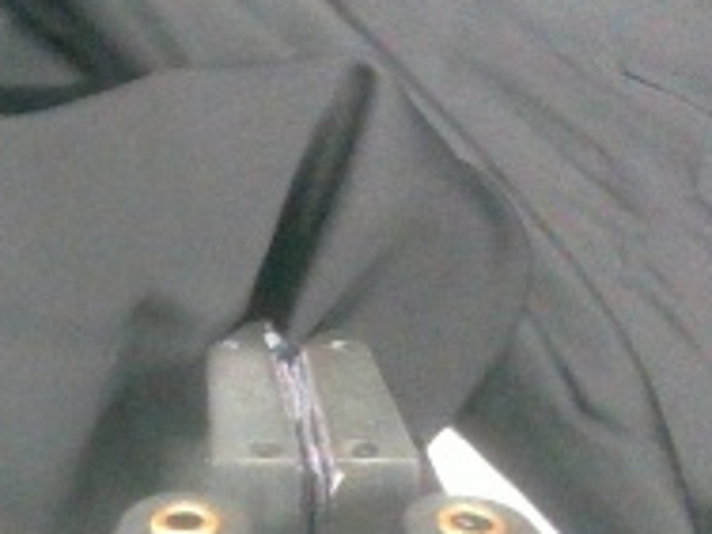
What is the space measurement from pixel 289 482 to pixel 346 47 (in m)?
0.15

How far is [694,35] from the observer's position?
257 millimetres

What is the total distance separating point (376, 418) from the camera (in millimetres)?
87

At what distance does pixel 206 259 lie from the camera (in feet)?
0.47

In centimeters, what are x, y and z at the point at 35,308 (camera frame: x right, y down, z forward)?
(-4.9, 0.6, 12.0)

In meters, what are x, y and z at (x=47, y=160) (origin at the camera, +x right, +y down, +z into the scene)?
(-0.055, -0.019, 0.141)

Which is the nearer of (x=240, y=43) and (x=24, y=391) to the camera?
(x=24, y=391)

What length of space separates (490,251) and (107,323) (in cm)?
8.9

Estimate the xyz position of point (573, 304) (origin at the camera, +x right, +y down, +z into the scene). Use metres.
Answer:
(0.046, 0.009, 0.192)

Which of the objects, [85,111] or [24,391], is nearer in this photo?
[24,391]

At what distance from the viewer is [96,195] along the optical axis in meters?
0.14

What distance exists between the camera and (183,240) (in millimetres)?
144

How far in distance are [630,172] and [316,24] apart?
0.284 feet

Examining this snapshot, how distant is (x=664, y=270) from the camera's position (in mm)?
208

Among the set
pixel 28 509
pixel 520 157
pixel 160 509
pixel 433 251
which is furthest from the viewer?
pixel 520 157

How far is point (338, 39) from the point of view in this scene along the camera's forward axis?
20.7 centimetres

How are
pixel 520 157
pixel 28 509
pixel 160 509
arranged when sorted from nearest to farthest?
pixel 160 509
pixel 28 509
pixel 520 157

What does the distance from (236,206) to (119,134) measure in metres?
0.03

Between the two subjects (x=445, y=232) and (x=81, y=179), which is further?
(x=445, y=232)

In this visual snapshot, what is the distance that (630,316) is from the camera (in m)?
0.20

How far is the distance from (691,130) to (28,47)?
0.17 m

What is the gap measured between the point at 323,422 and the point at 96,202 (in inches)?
2.93

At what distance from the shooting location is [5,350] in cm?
11.3
